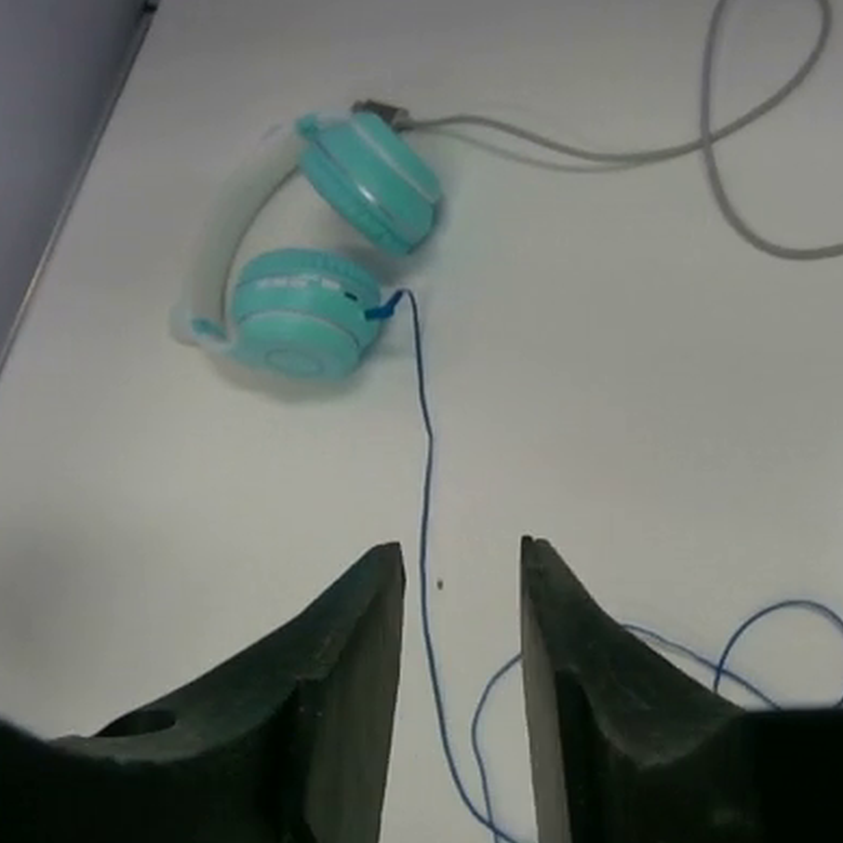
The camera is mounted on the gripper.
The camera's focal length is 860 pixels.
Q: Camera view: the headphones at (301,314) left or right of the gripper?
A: left
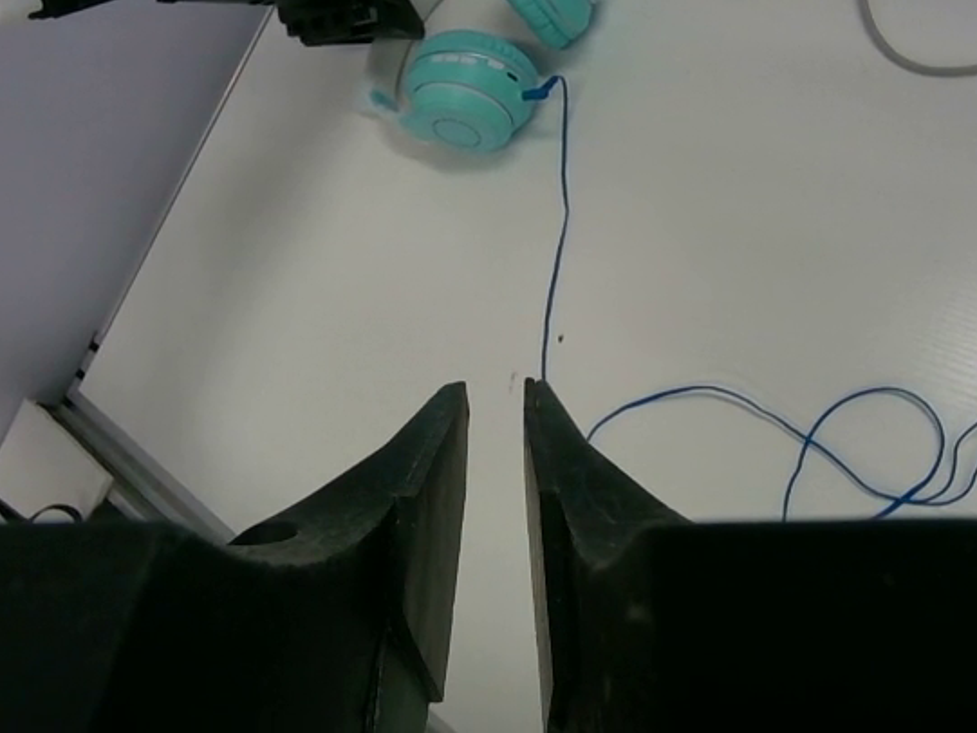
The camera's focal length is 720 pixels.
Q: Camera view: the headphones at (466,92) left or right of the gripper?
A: left
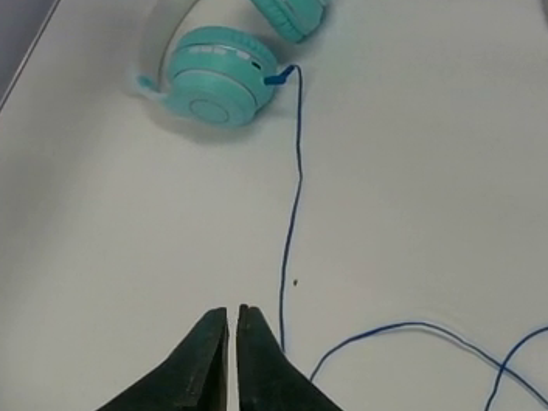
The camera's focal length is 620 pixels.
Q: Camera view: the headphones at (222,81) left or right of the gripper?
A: left
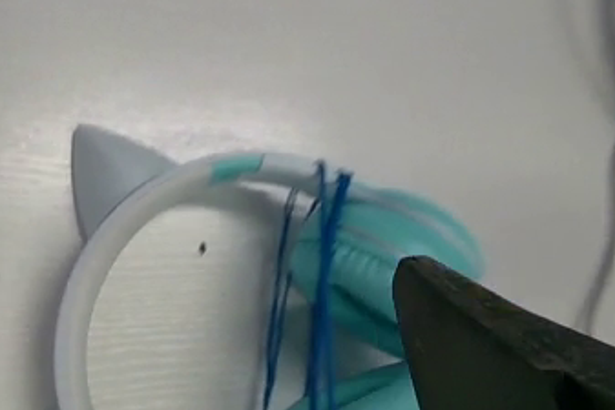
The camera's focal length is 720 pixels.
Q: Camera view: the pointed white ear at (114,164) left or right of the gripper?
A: left
